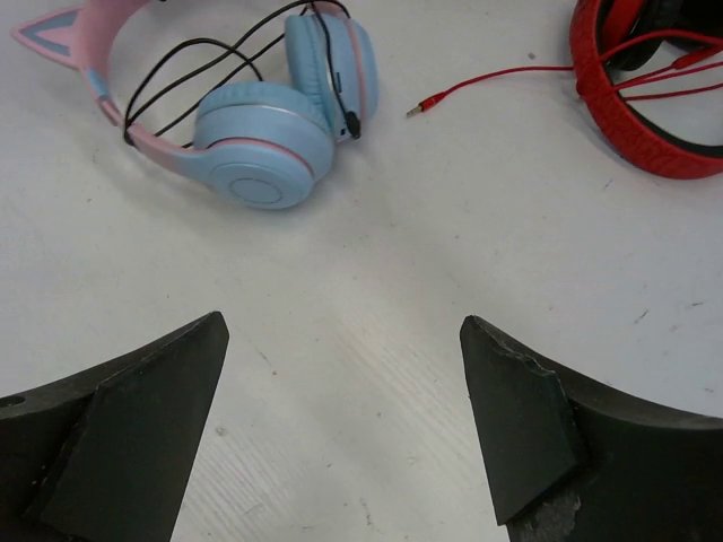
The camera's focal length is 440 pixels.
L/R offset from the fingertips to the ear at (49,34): left: 20 centimeters
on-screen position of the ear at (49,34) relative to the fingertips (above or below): above
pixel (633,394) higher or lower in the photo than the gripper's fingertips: lower
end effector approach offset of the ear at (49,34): 22 centimeters
